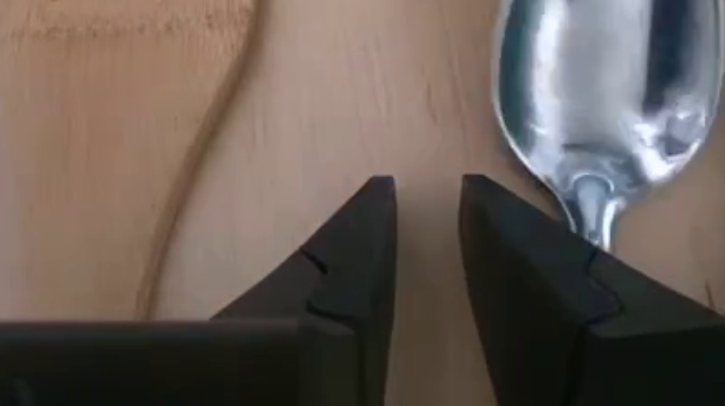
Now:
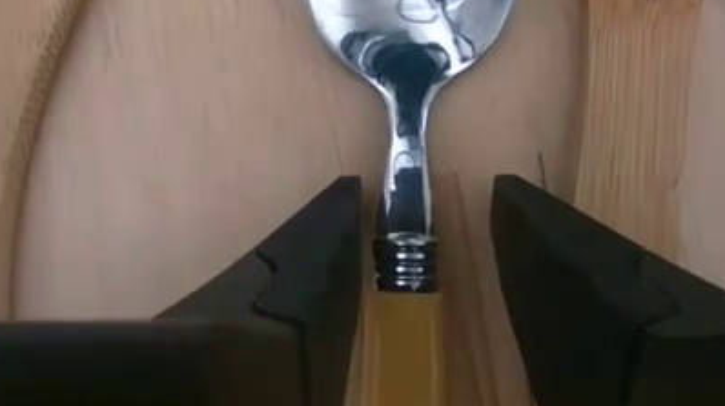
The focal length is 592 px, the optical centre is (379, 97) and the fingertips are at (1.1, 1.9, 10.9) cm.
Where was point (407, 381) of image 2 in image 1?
out of view
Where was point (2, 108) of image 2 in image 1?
[146, 192]
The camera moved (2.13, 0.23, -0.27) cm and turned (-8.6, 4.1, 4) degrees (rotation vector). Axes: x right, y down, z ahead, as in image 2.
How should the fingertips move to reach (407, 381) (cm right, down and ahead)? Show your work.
Same point in image 1: out of view, so can't triangulate
Depth by eye ≈ 9.7 cm
Right of the camera = (x - centre x) × depth / focal length = (407 - 379) × 9.7 / 592 = 0.5 cm
Down from the camera = (y - centre y) × depth / focal length = (381 - 97) × 9.7 / 592 = 4.7 cm
From the fingertips = (right, down, depth) - fingertips = (0.5, 4.7, 9.7) - (1.1, 1.9, 10.9) = (-0.6, 2.8, -1.2) cm
Would the fingertips close on that exact spot? no
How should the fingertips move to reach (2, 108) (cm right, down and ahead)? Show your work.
Same point in image 1: (146, 192)
Lens distortion: small
With the camera's turn undone = (146, 192) rotated by (8.6, -4.1, -4) degrees = (104, 122)
Parallax in x = 104 - 2 = 102 px
Pixels from centre = 104 - 379 = -275 px
Depth = (focal length × move right - pixels from centre × move ahead) / parallax = (592 × 2.13 - (-275) × (-0.27)) / 102 = (1260.96 - 74.25) / 102 = 1186.71 / 102 = 11.6 cm
Right of the camera = (x - centre x) × depth / focal length = (2 - 379) × 11.6 / 592 = -7.4 cm
Down from the camera = (y - centre y) × depth / focal length = (108 - 97) × 11.6 / 592 = 0.2 cm
From the fingertips = (right, down, depth) - fingertips = (-7.4, 0.2, 11.6) - (1.1, 1.9, 10.9) = (-8.5, -1.7, 0.7) cm
Would the fingertips close on that exact spot? no
